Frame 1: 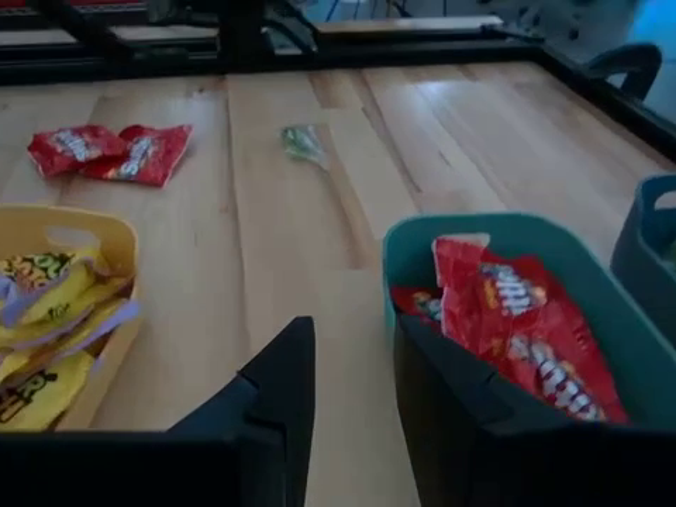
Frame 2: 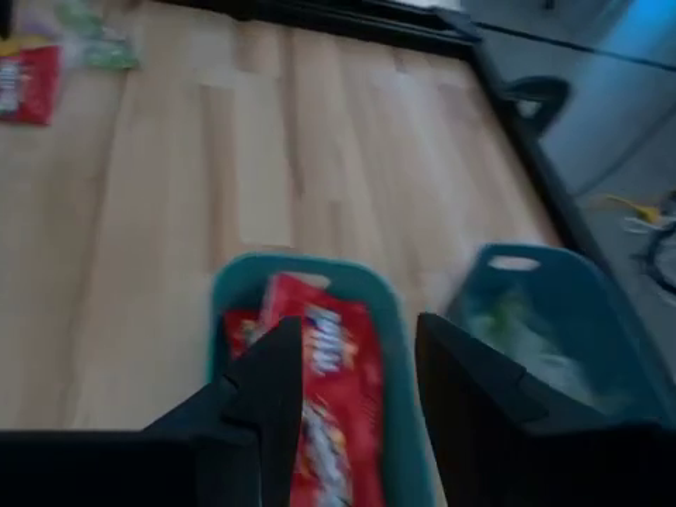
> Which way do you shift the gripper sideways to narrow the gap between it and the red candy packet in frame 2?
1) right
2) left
2) left
